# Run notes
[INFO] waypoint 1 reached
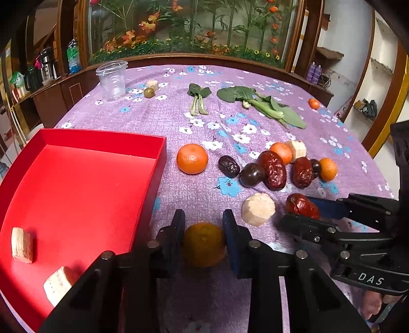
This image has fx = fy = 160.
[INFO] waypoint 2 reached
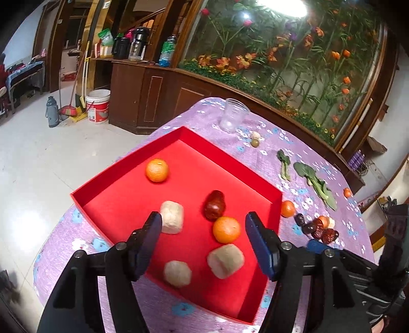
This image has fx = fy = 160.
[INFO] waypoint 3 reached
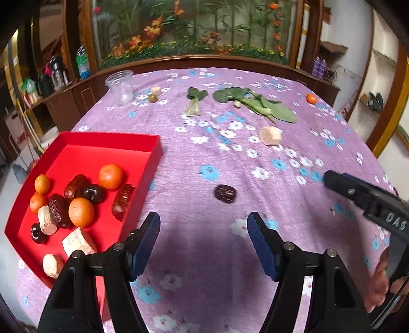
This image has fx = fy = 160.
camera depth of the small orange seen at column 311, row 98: 41 centimetres
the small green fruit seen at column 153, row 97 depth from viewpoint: 34 centimetres
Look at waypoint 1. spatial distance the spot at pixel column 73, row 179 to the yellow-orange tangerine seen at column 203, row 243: 17 centimetres
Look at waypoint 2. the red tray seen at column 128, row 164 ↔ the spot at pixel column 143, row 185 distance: 4 centimetres
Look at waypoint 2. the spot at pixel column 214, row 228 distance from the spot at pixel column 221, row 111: 48 centimetres
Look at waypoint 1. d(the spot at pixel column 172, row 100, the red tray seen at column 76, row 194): 25 centimetres
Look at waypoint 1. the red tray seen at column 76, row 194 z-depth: 13 centimetres
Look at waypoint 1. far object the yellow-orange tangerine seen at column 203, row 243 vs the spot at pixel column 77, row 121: The spot at pixel column 77, row 121
